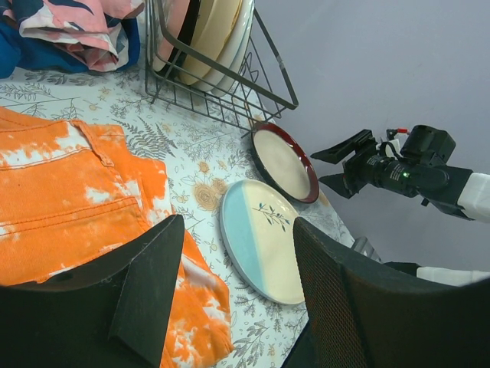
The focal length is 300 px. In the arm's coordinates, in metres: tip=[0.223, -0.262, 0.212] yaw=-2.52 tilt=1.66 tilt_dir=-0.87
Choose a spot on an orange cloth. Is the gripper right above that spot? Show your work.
Orange cloth: at (79, 197)
Spot straight below the gripper: (85, 331)
Offset right in the picture ≈ -0.058 m
Offset up in the picture ≈ 0.088 m
Picture right, in the arm's axes = (cos(yaw), sin(yaw)) = (cos(-2.52), sin(-2.52)) = (-0.813, -0.582)
Picture up, in the arm's axes = (-sin(yaw), cos(yaw)) = (0.582, -0.813)
Move = offset right · picture right + offset up · picture up = -0.058 · (-0.813, -0.582) + 0.088 · (0.582, -0.813) = (0.098, -0.038) m
New position = tip + move = (0.223, -0.262) + (0.098, -0.038) = (0.321, -0.300) m
Distance to move = √(0.098² + (-0.038)²) = 0.105 m
Lined up (within 0.02 m)? 0.105 ≥ 0.02, so no
